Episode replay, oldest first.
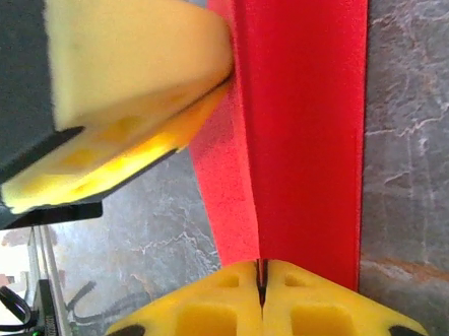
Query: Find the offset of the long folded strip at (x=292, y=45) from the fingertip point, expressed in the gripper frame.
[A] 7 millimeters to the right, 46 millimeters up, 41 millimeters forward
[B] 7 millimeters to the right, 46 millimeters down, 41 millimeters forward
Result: [A]
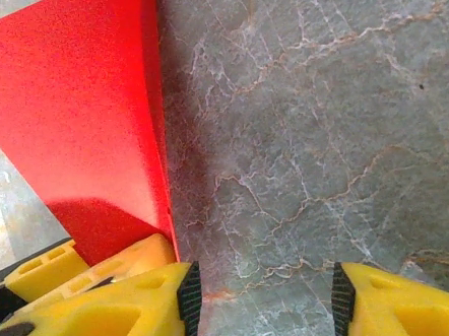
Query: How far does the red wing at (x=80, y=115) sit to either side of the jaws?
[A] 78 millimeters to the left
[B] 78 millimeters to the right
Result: [A]
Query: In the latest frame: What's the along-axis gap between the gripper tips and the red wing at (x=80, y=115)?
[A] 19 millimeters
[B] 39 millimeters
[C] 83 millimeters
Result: [C]
